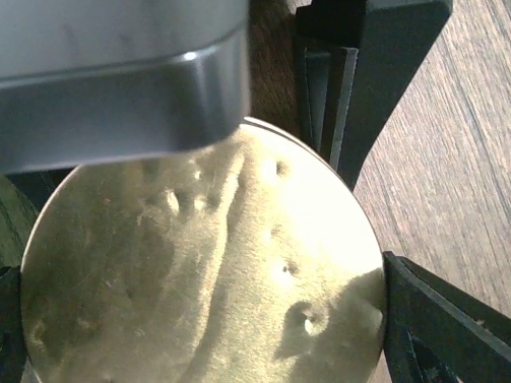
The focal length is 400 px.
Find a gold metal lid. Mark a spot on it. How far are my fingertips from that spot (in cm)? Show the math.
Where the fingertips would meet: at (203, 287), depth: about 9.5 cm
Gold metal lid: at (222, 261), depth: about 8.7 cm
Forward = object depth - fingertip depth = 8.7 - 9.5 = -0.8 cm
Right of the fingertips: about 0.4 cm
Down from the fingertips: about -0.9 cm
Total distance = sqrt(forward^2 + right^2 + down^2) = sqrt((-0.8)^2 + 0.4^2 + (-0.9)^2) = 1.3 cm
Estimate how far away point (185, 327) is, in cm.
8.7
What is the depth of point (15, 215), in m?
0.156
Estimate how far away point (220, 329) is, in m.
0.086
